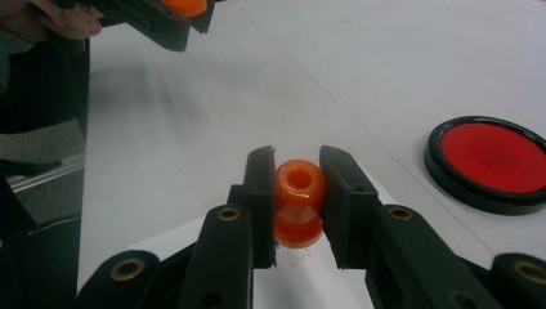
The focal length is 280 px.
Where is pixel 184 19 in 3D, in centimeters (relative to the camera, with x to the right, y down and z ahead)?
(-5.0, -7.8, 16.0)

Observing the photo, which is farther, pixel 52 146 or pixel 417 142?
pixel 52 146

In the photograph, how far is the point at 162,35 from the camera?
16.6 cm

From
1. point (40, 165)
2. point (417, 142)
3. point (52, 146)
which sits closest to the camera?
point (417, 142)

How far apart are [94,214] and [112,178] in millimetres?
29

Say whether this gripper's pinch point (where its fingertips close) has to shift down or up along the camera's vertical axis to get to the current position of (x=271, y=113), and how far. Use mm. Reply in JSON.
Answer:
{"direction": "up", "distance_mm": 42}

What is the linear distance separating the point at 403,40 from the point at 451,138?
15.8cm

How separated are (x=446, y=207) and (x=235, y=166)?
131 millimetres

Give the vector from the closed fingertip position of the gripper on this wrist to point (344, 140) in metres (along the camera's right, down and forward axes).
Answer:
(0.043, -0.018, 0.088)

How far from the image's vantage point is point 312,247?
0.149m

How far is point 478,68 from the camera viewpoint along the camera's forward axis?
0.242 meters

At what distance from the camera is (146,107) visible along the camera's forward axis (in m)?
0.252

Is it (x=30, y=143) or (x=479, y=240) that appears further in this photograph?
(x=30, y=143)

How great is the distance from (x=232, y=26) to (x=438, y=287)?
1.189 feet

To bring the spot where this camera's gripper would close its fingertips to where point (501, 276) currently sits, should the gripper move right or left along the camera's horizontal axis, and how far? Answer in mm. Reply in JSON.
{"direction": "right", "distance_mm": 37}

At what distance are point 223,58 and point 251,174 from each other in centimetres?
24.6

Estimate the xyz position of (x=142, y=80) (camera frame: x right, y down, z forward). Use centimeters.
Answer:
(-13.2, -7.6, 28.4)

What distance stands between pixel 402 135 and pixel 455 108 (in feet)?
0.174

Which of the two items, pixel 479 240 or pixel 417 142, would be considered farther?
pixel 417 142

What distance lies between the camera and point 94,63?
1.034 feet

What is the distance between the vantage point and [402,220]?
67mm

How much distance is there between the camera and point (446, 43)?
277mm

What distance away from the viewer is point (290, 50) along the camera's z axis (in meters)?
0.297

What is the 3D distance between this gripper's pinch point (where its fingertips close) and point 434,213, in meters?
0.095

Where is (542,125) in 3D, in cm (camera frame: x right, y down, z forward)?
(18.5, -2.0, 19.0)

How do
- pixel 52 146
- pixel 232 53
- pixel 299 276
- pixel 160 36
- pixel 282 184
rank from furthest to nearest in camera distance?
pixel 52 146
pixel 232 53
pixel 160 36
pixel 299 276
pixel 282 184

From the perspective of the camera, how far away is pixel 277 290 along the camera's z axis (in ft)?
0.447
